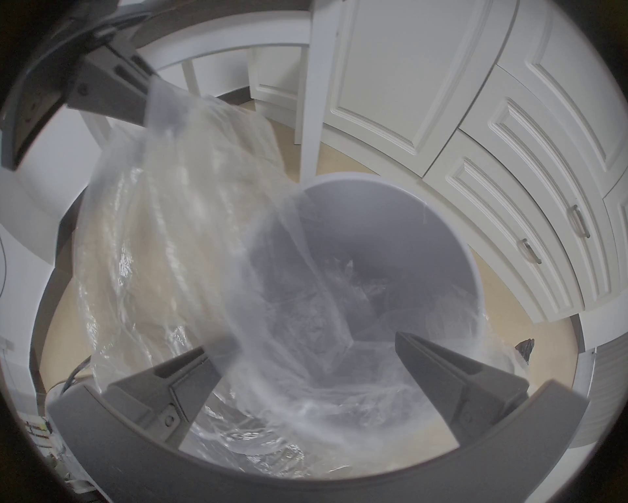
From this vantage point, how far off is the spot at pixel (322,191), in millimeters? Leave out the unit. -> 160
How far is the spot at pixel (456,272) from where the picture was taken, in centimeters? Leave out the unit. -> 14.4
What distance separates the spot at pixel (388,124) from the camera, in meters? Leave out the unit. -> 0.376
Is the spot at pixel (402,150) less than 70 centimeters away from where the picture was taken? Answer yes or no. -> yes
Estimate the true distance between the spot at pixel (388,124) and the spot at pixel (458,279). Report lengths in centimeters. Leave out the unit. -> 44.8
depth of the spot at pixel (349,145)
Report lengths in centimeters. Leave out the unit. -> 51.7
